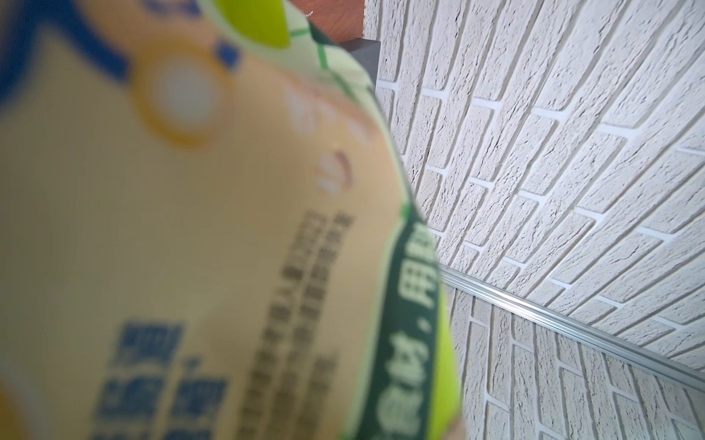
From where the picture was taken, the surface at [477, 124] is about 46 cm away.
The depth of the surface at [540, 236] is 52 cm.
Between the surface at [624, 386] and the surface at [580, 215], the nearer to the camera turns out to be the surface at [580, 215].
From the viewpoint of this photo, the surface at [461, 313] is 65 cm away.
The distance separating the surface at [461, 313] and the surface at [535, 134] is roughly 44 cm.
The surface at [535, 134] lies at roughly 43 cm from the camera.
